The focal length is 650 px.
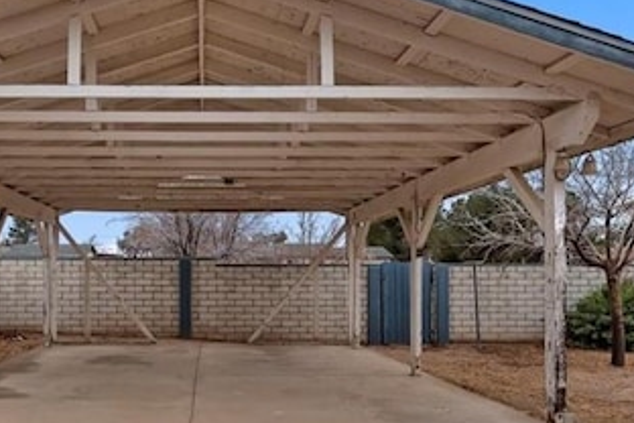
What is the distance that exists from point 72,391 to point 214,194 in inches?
191

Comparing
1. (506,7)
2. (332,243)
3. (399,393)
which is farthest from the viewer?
(332,243)

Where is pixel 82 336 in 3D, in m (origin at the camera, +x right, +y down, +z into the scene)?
(-4.77, 2.54, 12.41)

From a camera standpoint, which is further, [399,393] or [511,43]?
[399,393]

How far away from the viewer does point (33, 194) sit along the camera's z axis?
9.59m

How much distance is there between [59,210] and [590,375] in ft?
29.1

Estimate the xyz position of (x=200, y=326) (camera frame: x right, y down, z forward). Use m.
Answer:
(-2.41, 2.36, 12.91)

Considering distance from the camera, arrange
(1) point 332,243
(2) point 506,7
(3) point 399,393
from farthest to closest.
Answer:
(1) point 332,243, (3) point 399,393, (2) point 506,7

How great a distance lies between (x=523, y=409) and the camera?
256 inches

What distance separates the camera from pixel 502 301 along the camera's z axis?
1337 cm

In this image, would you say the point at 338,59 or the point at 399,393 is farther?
the point at 399,393

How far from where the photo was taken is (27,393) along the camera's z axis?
6.26 metres

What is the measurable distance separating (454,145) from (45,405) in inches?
187

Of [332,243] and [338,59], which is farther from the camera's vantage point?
[332,243]

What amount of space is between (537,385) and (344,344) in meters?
4.73

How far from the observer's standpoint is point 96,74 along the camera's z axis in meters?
5.50

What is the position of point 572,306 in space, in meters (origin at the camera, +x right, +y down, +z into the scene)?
(4.84, 1.88, 13.51)

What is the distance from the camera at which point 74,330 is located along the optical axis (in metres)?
12.9

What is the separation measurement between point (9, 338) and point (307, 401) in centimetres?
846

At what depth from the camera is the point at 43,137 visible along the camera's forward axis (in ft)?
18.9

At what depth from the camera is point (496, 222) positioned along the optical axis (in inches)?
525

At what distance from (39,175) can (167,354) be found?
140 inches

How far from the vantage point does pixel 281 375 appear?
8161 mm
